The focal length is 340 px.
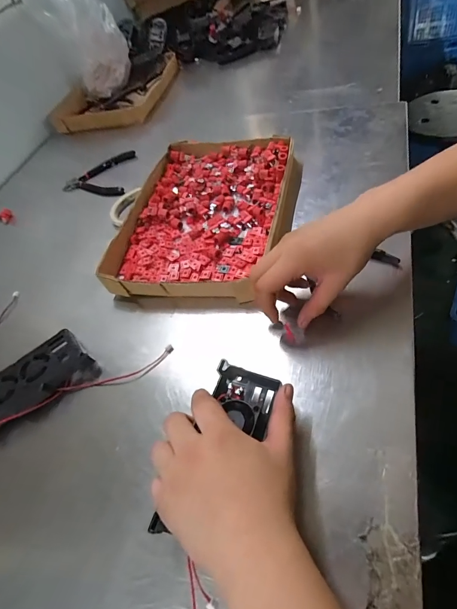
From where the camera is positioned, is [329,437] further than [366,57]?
No

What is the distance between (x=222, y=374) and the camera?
338 mm

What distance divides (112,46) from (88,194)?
0.500 metres

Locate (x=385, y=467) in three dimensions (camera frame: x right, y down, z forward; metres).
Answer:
(0.138, 0.143, 0.276)

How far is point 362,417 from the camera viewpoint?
1.002 feet

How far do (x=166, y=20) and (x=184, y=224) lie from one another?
89.9 centimetres

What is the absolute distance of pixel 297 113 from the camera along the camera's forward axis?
0.668 metres

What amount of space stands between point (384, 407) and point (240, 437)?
14.6 centimetres

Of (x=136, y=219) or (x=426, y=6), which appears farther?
(x=426, y=6)

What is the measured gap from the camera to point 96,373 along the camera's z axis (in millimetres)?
444

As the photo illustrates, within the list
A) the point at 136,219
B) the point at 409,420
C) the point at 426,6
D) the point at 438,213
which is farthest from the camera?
the point at 426,6

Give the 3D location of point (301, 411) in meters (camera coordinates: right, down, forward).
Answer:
(0.072, 0.106, 0.323)

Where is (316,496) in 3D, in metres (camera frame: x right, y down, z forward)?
(0.075, 0.164, 0.275)

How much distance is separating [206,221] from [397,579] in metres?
0.459

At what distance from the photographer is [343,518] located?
261mm

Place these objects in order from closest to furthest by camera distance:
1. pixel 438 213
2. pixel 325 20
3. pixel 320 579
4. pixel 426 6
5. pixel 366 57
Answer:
pixel 320 579, pixel 438 213, pixel 366 57, pixel 325 20, pixel 426 6

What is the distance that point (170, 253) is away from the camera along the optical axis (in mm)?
503

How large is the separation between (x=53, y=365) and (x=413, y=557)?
419 mm

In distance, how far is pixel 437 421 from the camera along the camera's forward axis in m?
0.518

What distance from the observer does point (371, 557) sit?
24.1 cm

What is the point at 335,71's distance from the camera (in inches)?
36.02

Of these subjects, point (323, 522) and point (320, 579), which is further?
point (323, 522)

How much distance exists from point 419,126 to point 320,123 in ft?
2.099
